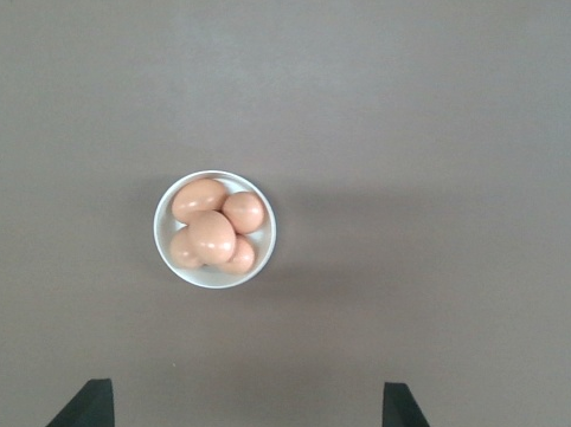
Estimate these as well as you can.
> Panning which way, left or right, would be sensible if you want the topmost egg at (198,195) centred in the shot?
left
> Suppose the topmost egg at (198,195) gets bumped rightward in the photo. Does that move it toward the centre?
yes
